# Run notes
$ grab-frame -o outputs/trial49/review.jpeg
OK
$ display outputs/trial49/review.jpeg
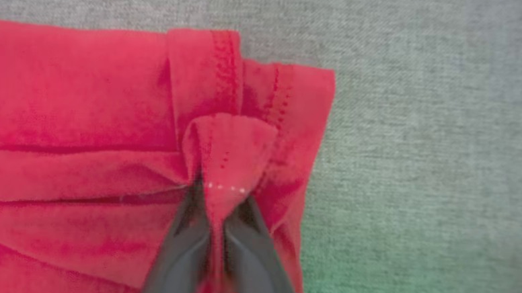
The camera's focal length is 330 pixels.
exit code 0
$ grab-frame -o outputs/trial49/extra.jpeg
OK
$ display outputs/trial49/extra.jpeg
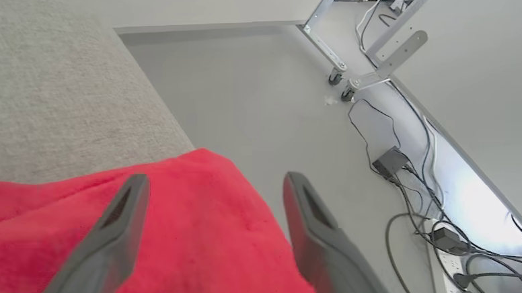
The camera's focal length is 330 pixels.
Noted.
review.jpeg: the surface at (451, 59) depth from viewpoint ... 11.2 cm
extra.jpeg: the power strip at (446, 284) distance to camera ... 111.2 cm
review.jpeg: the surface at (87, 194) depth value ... 9.5 cm
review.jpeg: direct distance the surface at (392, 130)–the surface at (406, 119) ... 0.6 cm
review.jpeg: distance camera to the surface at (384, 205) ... 10.8 cm
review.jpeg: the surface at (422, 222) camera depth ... 10.9 cm
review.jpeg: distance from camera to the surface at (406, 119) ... 11.0 cm
